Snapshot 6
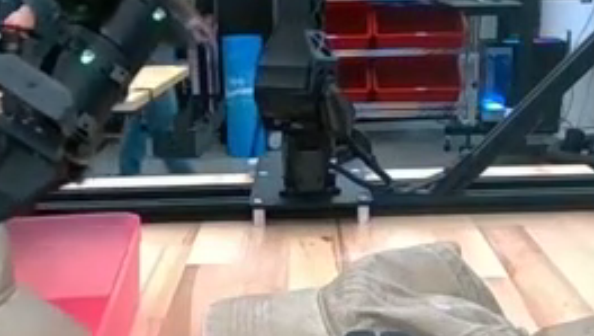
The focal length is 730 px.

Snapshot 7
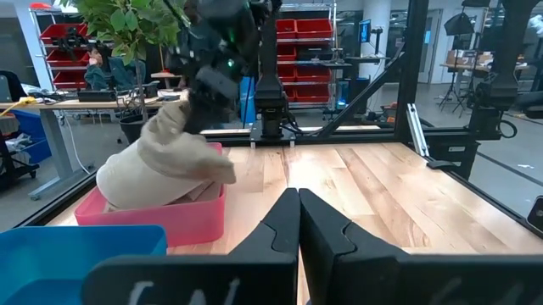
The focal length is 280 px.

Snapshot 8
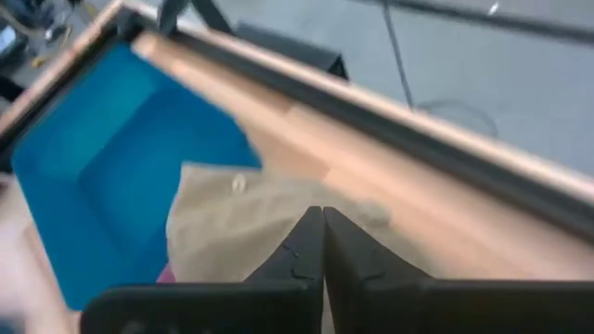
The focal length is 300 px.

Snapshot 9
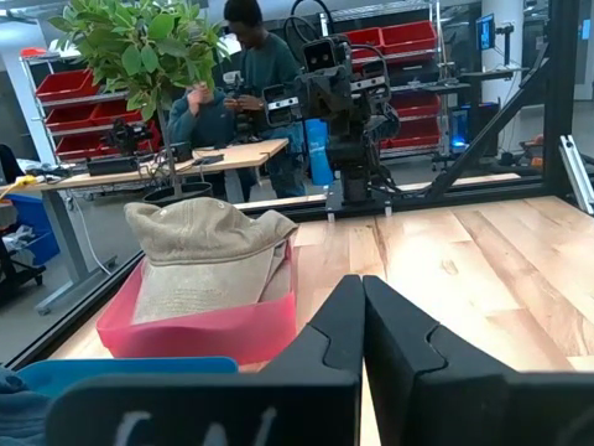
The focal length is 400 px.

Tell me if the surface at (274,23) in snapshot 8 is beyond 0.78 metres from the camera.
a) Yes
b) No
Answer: a) Yes
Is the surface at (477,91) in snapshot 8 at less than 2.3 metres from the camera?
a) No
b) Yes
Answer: b) Yes
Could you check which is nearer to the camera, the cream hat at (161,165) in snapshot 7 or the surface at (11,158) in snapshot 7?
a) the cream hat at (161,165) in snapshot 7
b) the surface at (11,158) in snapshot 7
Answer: a) the cream hat at (161,165) in snapshot 7
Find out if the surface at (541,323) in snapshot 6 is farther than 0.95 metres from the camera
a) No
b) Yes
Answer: a) No
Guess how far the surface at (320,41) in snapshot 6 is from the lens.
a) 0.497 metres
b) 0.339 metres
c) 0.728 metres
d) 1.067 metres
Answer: c) 0.728 metres
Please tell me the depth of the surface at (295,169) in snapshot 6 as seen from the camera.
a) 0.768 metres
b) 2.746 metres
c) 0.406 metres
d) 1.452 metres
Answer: a) 0.768 metres
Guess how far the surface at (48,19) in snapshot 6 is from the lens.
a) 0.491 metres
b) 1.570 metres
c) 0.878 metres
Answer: a) 0.491 metres
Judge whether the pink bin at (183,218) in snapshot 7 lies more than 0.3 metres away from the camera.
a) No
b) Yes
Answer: b) Yes
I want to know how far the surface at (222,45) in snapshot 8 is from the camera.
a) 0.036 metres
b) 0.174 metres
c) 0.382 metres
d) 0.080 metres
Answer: c) 0.382 metres
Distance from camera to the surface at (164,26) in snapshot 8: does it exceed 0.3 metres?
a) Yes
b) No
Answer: a) Yes
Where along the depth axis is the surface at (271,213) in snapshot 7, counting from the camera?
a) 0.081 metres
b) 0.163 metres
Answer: a) 0.081 metres
